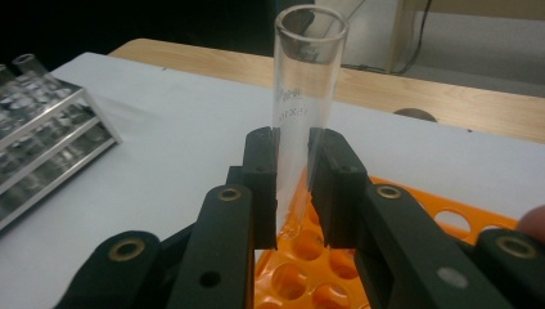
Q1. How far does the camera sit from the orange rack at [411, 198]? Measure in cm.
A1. 7.2 centimeters from the camera.

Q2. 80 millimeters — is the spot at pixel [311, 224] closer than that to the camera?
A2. no

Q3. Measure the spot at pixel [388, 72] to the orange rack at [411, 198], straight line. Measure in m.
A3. I'd say 1.552 meters.

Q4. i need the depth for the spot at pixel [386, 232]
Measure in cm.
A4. It's 6.2 centimeters away.

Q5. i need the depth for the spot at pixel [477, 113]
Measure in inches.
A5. It's about 11.6 inches away.

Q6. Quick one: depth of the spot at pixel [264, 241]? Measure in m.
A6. Depth: 0.085 meters.

